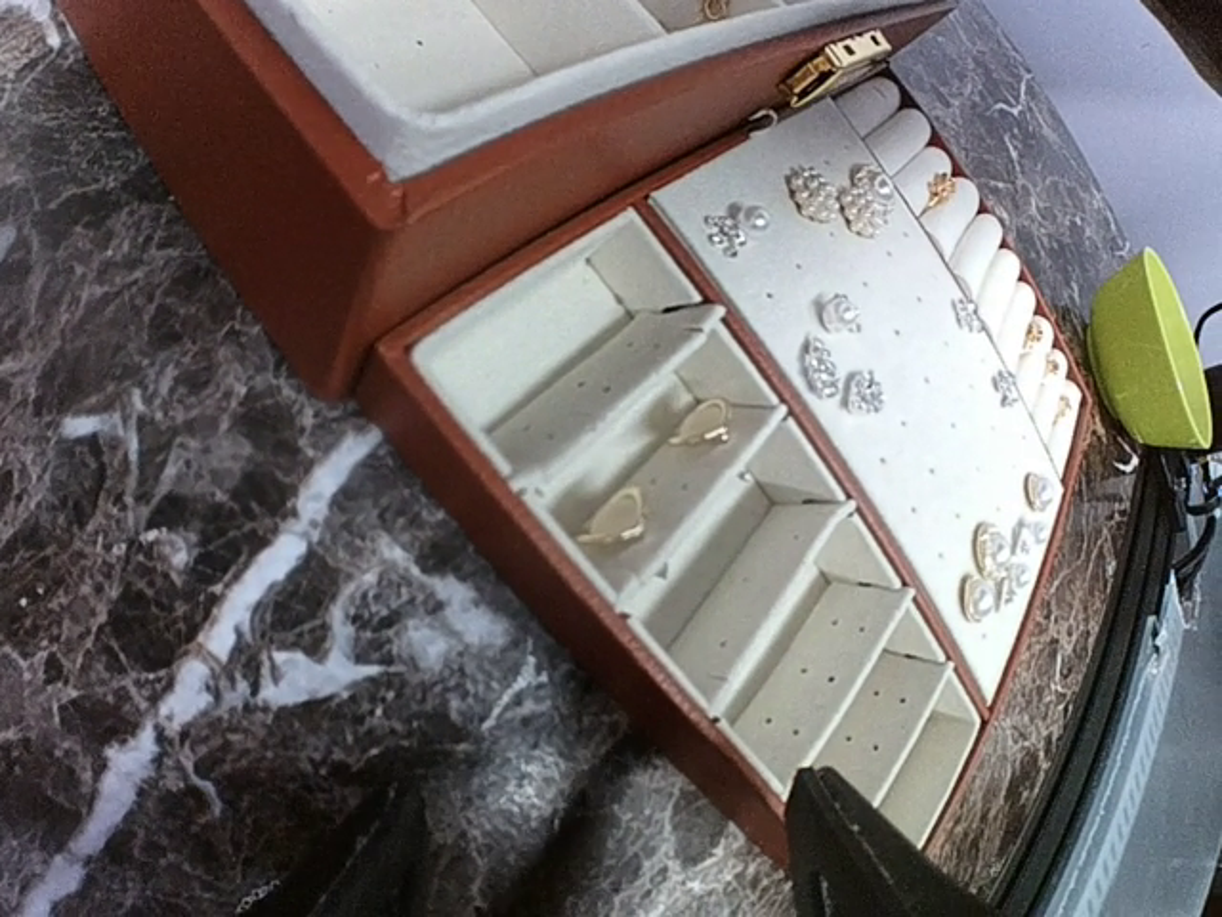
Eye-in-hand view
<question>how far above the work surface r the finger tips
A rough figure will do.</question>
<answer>I'd estimate 2 cm.</answer>
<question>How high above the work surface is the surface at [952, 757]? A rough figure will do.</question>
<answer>It's 2 cm up.</answer>
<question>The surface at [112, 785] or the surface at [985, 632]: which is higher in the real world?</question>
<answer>The surface at [985, 632] is higher.</answer>
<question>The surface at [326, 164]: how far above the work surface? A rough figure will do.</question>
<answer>Its height is 6 cm.</answer>
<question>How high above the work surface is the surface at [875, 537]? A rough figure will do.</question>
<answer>Its height is 2 cm.</answer>
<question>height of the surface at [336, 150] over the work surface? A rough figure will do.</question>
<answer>It's 6 cm up.</answer>
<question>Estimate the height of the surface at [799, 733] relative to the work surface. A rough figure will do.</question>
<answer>Its height is 2 cm.</answer>
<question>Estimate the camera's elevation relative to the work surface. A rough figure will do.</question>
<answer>It's 11 cm up.</answer>
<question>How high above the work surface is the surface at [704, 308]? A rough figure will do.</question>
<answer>It's 2 cm up.</answer>
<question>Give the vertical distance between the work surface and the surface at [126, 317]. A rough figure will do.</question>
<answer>It's 0 cm up.</answer>
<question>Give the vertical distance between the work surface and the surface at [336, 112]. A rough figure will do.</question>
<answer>Its height is 6 cm.</answer>
